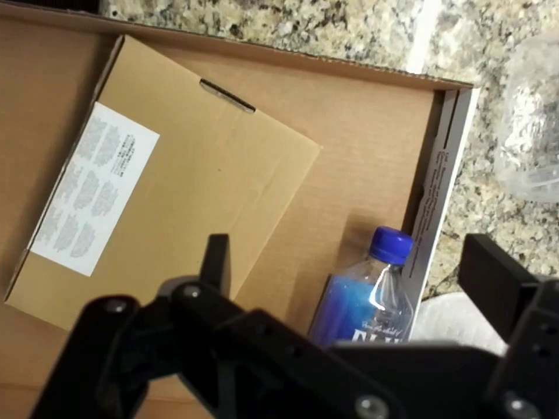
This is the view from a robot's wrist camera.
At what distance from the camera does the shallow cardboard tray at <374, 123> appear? 35.0 cm.
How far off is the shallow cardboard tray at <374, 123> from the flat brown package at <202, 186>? 14.9 cm.
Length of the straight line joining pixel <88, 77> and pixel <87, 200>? 9.4 cm.
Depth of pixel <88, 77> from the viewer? 32.2 cm.
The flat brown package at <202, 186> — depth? 32.5 cm.
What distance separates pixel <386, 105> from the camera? 34.7 cm.
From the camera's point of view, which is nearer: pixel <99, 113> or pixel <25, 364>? Pixel <99, 113>.
